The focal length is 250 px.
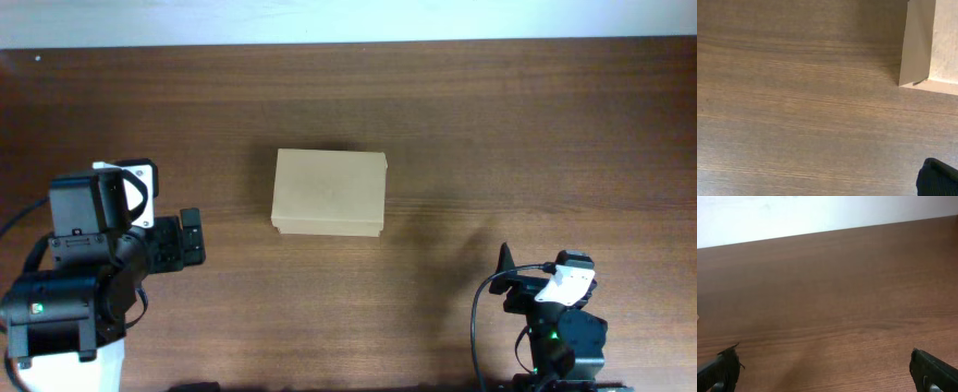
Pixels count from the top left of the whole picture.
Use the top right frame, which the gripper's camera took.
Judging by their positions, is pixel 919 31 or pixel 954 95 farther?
pixel 954 95

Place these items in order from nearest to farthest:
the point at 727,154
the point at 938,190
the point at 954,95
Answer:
the point at 938,190, the point at 727,154, the point at 954,95

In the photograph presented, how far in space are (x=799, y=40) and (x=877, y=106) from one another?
0.15 metres

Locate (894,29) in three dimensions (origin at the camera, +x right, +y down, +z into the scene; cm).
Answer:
(10.1, -10.5, 39.1)

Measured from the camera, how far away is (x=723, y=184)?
36.0 cm

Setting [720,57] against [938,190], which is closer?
[938,190]

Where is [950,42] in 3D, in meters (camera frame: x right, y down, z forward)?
(0.134, -0.061, 0.287)

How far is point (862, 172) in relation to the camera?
0.37 meters

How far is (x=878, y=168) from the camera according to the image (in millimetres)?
373

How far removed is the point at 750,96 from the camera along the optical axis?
372mm

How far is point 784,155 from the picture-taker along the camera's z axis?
0.37 meters

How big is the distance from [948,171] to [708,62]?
37.1 cm

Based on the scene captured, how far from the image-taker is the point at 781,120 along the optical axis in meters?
0.37

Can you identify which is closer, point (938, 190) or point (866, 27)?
point (938, 190)

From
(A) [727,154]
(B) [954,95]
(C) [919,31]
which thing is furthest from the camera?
(B) [954,95]

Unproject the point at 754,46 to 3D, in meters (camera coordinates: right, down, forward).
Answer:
(-0.114, -0.079, 0.378)

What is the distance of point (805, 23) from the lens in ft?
1.26

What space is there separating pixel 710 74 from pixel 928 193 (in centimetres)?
35.7

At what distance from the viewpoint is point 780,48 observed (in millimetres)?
380

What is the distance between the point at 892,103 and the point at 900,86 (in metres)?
0.03

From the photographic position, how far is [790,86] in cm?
37.6

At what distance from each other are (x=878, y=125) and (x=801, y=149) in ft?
0.38

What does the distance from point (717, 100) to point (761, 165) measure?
118 mm
